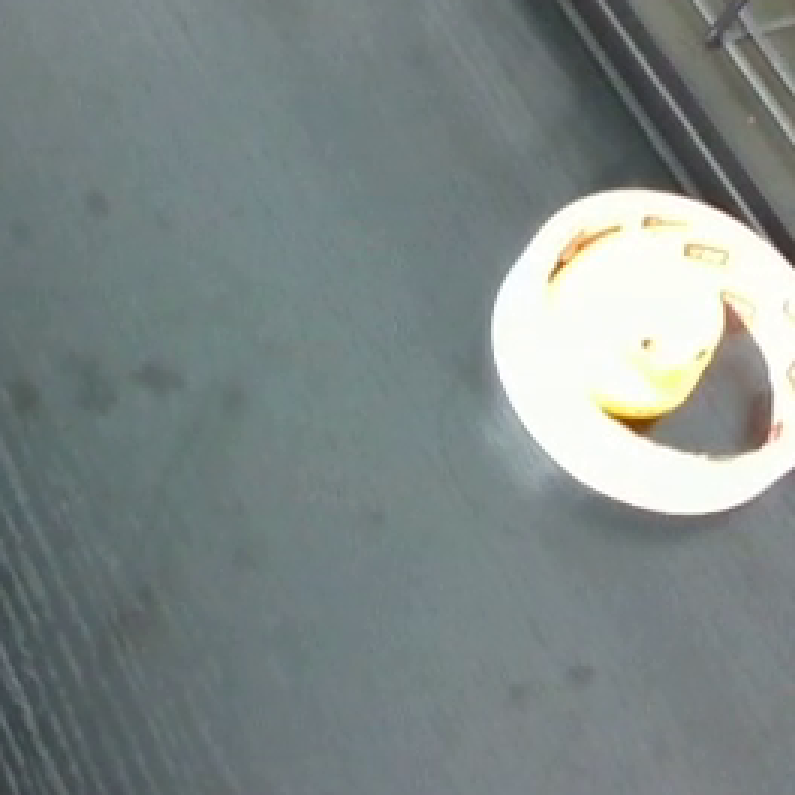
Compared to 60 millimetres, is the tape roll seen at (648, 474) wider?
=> yep
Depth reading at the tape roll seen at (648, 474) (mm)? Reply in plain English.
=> About 480 millimetres from the camera.
